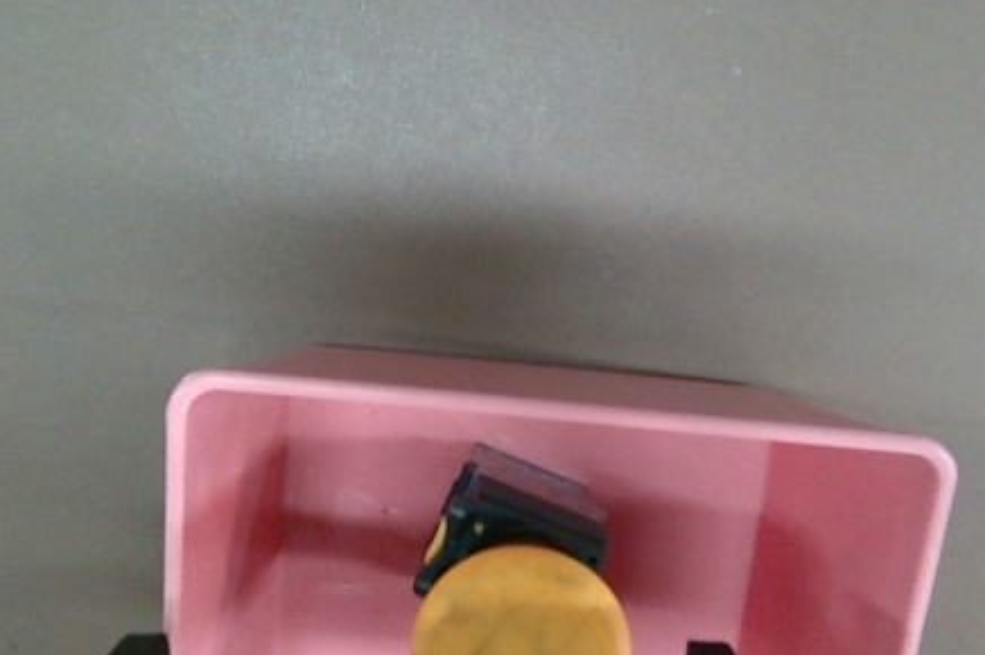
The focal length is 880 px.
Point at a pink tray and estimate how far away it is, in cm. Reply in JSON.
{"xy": [776, 527], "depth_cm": 22.7}
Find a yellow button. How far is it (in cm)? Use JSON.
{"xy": [520, 635], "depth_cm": 15.0}
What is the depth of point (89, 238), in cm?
21.5
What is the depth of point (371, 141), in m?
0.214
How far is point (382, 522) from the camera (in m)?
0.230
